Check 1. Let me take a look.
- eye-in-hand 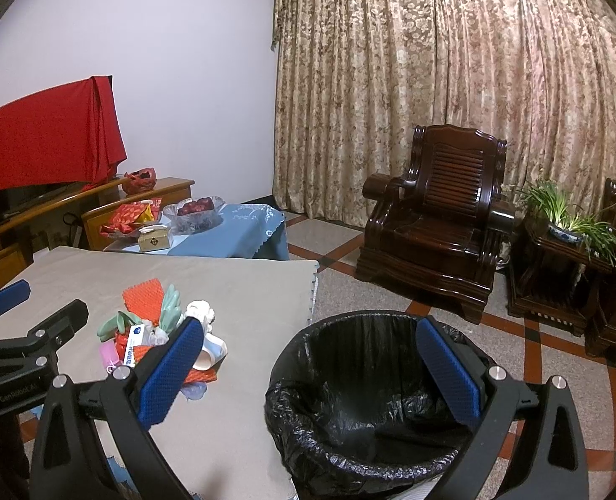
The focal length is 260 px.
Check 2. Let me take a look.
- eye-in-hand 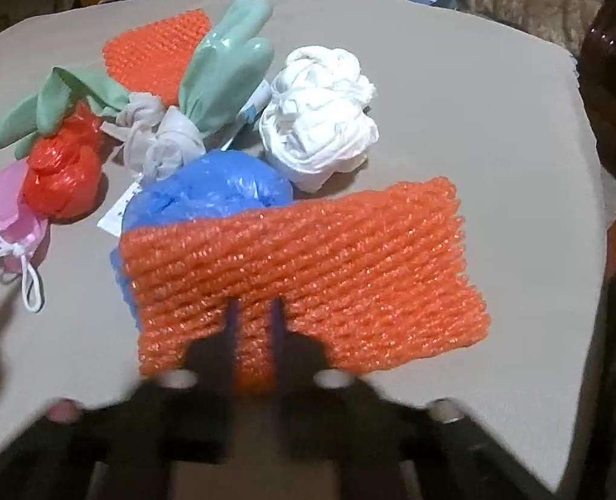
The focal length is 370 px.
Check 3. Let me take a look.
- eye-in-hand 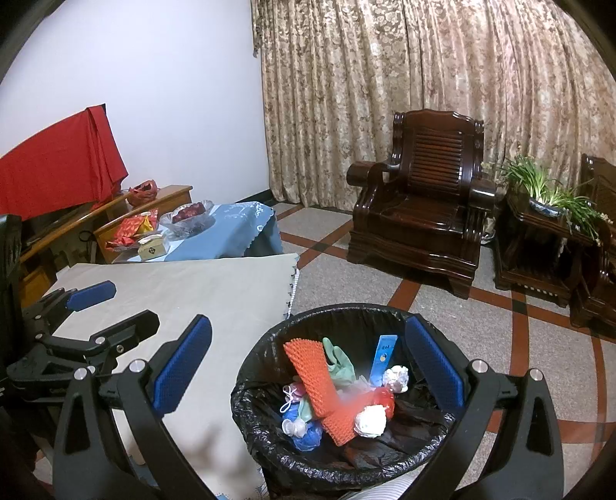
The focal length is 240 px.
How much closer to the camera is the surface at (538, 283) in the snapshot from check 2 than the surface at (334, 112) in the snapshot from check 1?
1.97 m

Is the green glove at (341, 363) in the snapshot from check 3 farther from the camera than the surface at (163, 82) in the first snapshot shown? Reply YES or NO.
NO

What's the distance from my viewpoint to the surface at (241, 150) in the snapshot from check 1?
2.35 m

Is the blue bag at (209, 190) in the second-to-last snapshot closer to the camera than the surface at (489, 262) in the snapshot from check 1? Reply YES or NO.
YES

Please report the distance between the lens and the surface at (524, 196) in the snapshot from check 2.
0.18 m

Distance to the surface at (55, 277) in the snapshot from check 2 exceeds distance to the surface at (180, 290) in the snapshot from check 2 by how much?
0.05 m

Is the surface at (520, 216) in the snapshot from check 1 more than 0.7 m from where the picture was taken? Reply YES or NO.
YES

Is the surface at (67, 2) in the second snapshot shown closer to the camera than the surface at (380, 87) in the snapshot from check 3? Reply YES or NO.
YES

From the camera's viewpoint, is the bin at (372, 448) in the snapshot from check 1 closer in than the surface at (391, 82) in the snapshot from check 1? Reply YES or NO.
YES

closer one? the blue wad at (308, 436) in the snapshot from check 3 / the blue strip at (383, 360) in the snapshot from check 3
the blue wad

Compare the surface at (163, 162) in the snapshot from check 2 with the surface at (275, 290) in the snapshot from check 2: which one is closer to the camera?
the surface at (275, 290) in the snapshot from check 2

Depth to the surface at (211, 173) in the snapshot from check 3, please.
2.09 m

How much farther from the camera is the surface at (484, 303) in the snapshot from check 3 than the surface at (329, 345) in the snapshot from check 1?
0.57 m

